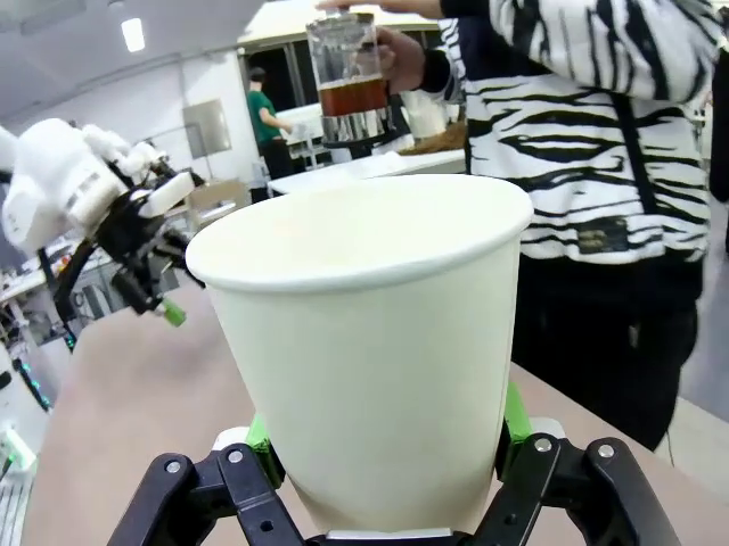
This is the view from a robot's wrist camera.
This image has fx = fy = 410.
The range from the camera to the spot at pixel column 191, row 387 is 20 inches.
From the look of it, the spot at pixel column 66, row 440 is 17 inches from the camera.
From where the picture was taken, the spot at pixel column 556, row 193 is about 15 inches away.
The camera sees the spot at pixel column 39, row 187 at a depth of 16 inches.
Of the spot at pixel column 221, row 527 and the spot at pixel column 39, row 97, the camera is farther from the spot at pixel column 39, row 97.
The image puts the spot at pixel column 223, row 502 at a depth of 4 inches.
